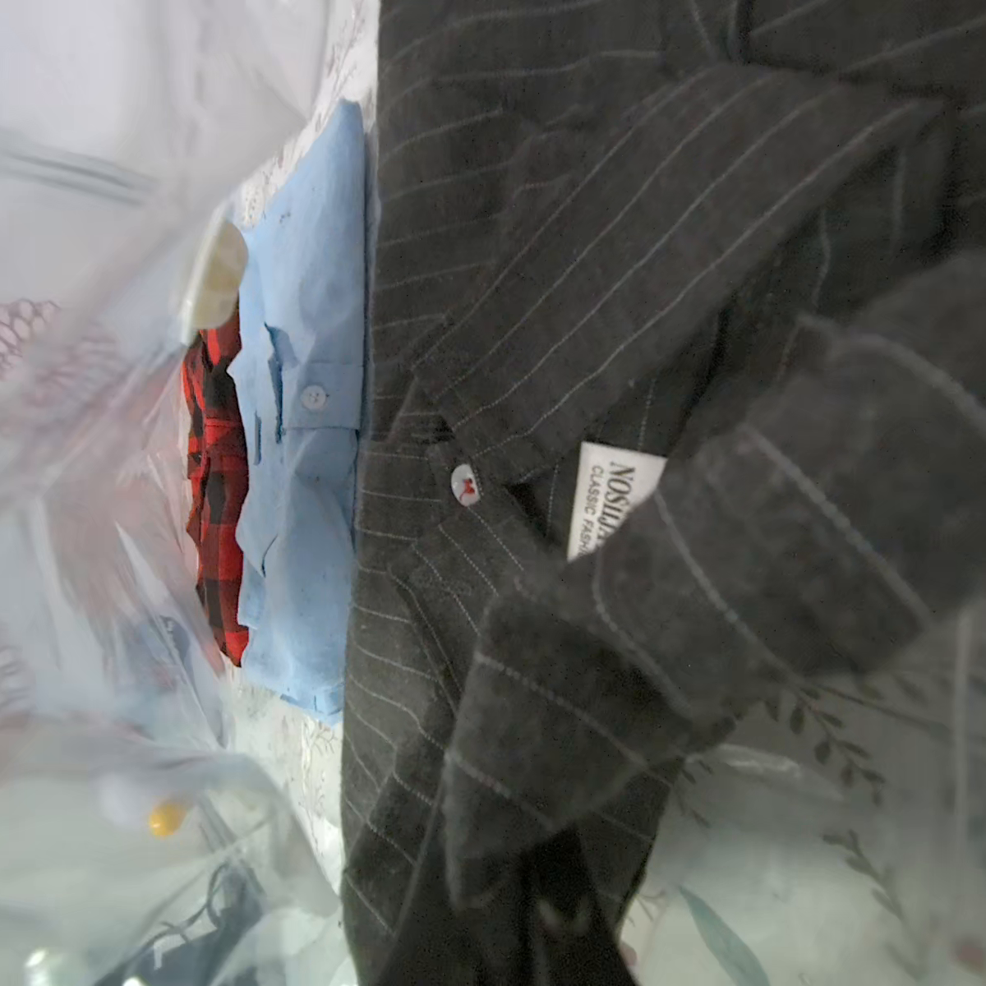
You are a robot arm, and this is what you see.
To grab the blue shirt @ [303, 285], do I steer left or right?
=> Aligning the TCP with the blue shirt @ [303, 285] requires a shift to the left.
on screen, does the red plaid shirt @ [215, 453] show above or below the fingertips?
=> The red plaid shirt @ [215, 453] appears above the fingertips in the picture.
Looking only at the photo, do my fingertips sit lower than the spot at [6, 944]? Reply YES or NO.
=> NO.
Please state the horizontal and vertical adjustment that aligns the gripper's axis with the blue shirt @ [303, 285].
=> In the tool frame, pointing the fingers straight at the blue shirt @ [303, 285] calls for a shift of 10.6 cm to the left and 4.5 cm up.
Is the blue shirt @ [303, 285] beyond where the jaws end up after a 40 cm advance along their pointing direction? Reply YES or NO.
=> NO
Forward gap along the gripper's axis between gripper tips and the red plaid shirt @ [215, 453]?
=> Along where the gripper points, the separation between its tips and the red plaid shirt @ [215, 453] is 33.4 cm.
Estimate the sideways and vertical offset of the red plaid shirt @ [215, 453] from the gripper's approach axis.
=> To center the red plaid shirt @ [215, 453] on the tool axis, the gripper moves 23.0 cm to the left and 8.7 cm down.
